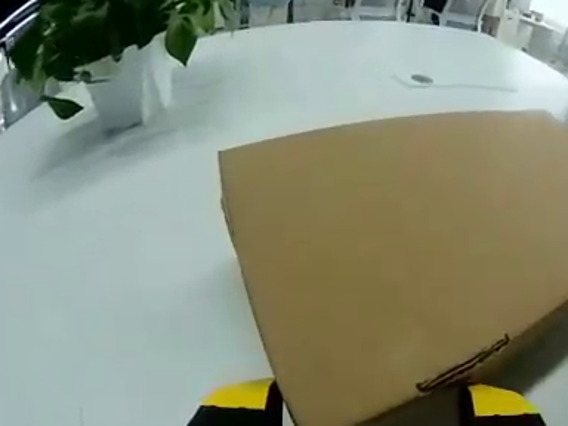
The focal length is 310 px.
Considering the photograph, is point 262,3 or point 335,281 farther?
point 262,3

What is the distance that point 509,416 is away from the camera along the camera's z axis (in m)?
0.060

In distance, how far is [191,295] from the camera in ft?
0.734

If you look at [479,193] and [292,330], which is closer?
[292,330]

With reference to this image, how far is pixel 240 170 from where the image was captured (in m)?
0.157

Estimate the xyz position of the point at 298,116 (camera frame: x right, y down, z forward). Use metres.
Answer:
(0.014, -0.126, 0.395)

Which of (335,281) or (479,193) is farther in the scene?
(479,193)

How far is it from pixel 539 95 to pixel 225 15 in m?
0.638

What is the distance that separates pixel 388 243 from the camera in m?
0.115

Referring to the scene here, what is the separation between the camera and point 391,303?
97 mm

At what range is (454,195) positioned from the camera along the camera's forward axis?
0.424 feet

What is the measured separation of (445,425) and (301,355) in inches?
4.89

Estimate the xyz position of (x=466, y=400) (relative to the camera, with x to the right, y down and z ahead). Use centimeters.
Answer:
(5.8, 6.3, 7.7)

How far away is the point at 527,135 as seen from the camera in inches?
6.58

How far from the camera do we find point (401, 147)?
15.7 centimetres

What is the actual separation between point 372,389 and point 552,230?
0.117 meters

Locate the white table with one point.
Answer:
(77, 269)

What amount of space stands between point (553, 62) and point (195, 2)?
4527 mm
